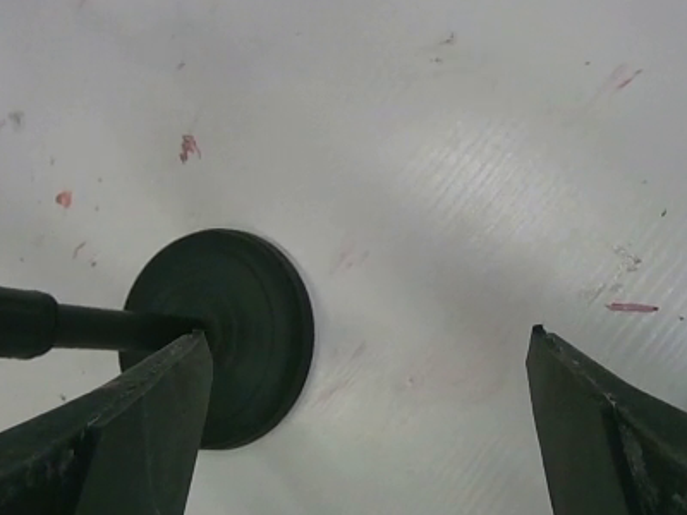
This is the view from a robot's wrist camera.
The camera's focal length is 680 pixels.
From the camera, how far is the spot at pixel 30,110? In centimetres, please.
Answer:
43.8 centimetres.
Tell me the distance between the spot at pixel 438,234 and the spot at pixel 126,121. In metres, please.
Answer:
0.206 metres.
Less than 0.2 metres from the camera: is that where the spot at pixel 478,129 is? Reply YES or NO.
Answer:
NO.
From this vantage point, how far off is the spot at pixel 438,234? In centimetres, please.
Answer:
30.3 centimetres.
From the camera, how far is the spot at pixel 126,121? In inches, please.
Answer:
15.7 inches.
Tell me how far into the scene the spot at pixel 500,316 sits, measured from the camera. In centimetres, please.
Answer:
28.5 centimetres.
